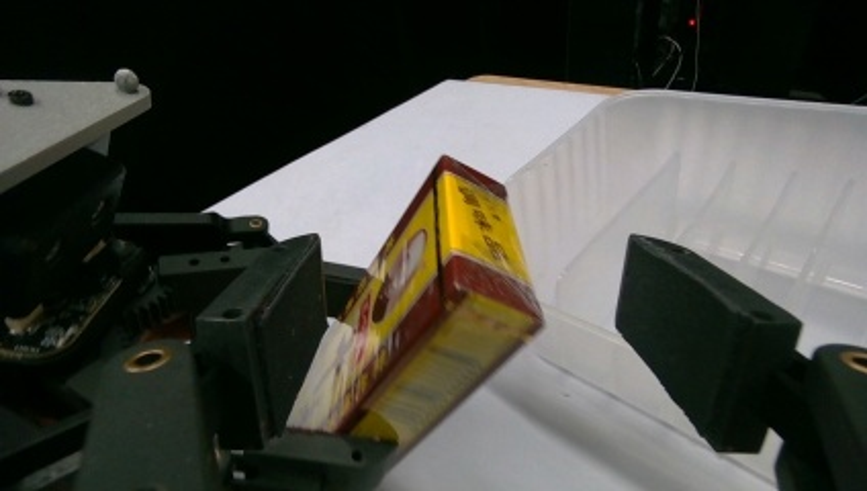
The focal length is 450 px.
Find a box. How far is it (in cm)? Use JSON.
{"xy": [444, 311], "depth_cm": 8.8}
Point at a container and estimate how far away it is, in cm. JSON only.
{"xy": [726, 174], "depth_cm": 22.2}
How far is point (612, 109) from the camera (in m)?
0.249
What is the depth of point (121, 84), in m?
0.119
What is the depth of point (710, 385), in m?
0.073
